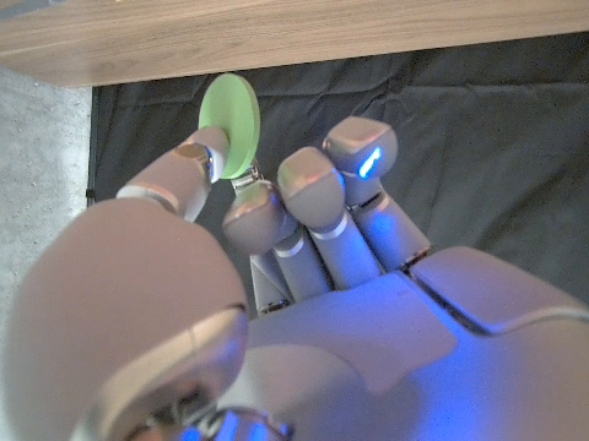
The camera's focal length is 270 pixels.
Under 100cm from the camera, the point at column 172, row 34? Yep
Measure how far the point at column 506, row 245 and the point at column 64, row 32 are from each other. They're about 85.1cm apart.
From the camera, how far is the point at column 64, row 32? That's 45.8cm.
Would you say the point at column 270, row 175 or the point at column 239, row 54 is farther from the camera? The point at column 270, row 175 is more distant.
